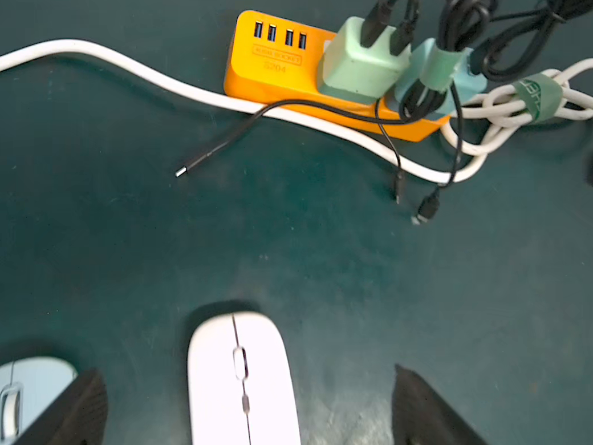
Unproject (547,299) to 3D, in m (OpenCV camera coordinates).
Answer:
(0.178, 0.049, 0.310)

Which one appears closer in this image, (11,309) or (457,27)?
(457,27)

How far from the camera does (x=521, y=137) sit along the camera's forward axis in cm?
33.2

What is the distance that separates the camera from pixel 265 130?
0.866 ft

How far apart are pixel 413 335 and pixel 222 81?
206 millimetres

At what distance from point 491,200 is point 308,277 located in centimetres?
15.8

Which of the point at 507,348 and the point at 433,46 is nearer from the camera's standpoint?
the point at 433,46

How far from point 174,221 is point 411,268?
0.16 meters

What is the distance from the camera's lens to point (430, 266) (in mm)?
285

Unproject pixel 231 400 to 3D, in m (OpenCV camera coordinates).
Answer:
(-0.036, 0.087, 0.211)

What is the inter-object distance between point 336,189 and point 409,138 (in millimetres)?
71

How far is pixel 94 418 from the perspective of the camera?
10.1 cm

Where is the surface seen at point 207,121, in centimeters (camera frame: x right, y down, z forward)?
(-6.1, -6.5, 25.1)

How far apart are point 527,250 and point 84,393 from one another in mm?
311

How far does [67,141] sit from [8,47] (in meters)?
0.07

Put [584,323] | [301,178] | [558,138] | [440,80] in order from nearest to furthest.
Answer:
[440,80], [301,178], [584,323], [558,138]

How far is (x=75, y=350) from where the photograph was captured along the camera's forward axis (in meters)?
0.21

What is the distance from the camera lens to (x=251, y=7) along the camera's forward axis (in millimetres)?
274

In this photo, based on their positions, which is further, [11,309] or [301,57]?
[301,57]

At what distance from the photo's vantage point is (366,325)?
264 millimetres

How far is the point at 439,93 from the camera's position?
7.86 inches

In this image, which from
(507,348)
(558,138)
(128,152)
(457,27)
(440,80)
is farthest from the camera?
(558,138)

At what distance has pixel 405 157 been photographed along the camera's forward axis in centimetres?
29.6
